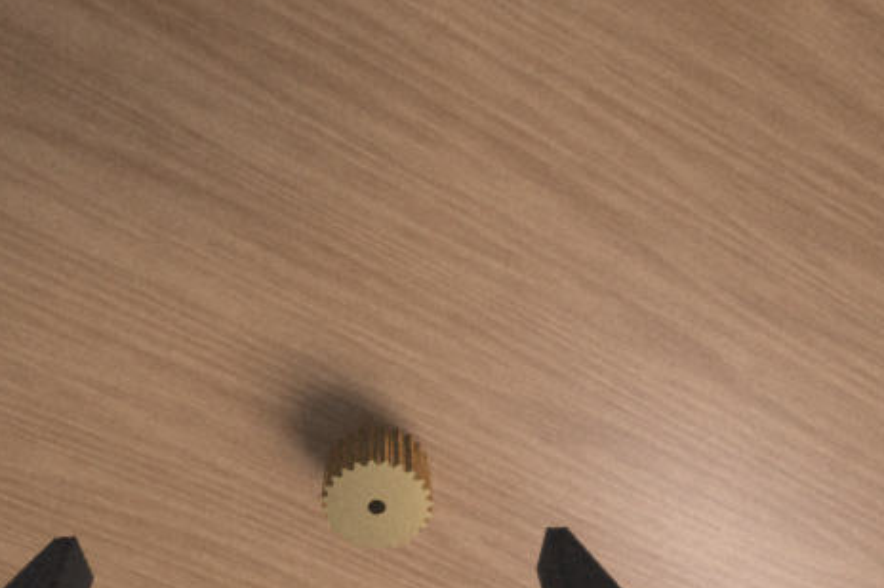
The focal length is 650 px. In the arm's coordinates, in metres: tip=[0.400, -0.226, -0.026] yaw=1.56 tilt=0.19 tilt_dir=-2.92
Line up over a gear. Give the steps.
Gear: at (378, 488)
Going straight down, the gripper lands at: (335, 389)
Gap right in the image ~ 0.013 m
Gap up in the image ~ -0.022 m
Image right, in the arm's axes = (cos(yaw), sin(yaw)) = (cos(1.56), sin(1.56)) = (0.011, 1.000)
Image up, in the arm's axes = (-sin(yaw), cos(yaw)) = (-1.000, 0.011)
Move = gap right * image right + gap up * image up = 0.013 * (0.011, 1.000) + (-0.022) * (-1.000, 0.011) = (0.022, 0.013) m
Goal = tip + move = (0.400, -0.226) + (0.022, 0.013) = (0.422, -0.213) m
Length of the move = sqrt(0.022**2 + 0.013**2) = 0.026 m
Lined up before the move (within 0.02 m)? 0.026 >= 0.02, so no
